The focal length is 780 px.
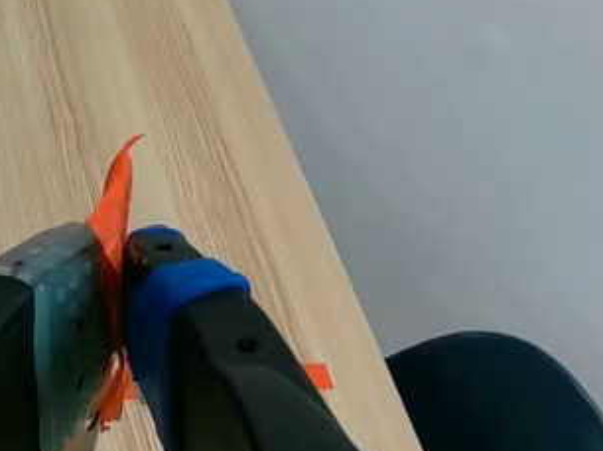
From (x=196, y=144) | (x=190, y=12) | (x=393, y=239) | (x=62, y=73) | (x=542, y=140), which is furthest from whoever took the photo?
(x=393, y=239)

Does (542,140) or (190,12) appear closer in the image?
(190,12)

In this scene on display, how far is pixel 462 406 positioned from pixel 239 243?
208 mm

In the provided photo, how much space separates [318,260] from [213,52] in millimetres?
230

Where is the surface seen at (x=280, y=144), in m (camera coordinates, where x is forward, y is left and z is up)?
(0.694, 0.020, 0.072)

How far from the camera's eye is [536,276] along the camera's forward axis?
1167mm

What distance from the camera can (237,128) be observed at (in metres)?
0.67

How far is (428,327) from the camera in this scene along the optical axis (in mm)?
1266

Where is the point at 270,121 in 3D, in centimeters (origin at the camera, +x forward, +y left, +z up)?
(70.5, 2.9, 9.4)

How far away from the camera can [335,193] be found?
3.717ft

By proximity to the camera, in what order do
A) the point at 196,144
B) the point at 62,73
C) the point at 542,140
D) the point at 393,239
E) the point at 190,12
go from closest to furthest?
the point at 62,73 → the point at 196,144 → the point at 190,12 → the point at 542,140 → the point at 393,239

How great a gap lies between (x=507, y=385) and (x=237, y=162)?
0.888 ft

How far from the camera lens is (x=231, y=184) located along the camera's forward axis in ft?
2.03

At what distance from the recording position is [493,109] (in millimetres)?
1013

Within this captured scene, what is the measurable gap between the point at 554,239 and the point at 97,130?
29.69 inches

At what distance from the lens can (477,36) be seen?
960 mm

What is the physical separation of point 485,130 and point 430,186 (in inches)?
4.35

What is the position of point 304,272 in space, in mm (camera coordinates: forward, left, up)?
(608, -1, -37)

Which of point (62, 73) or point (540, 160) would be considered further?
point (540, 160)

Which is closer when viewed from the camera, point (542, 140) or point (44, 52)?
point (44, 52)

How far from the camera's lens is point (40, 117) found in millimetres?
536

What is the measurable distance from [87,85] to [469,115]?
57.9 cm

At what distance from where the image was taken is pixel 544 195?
42.52 inches
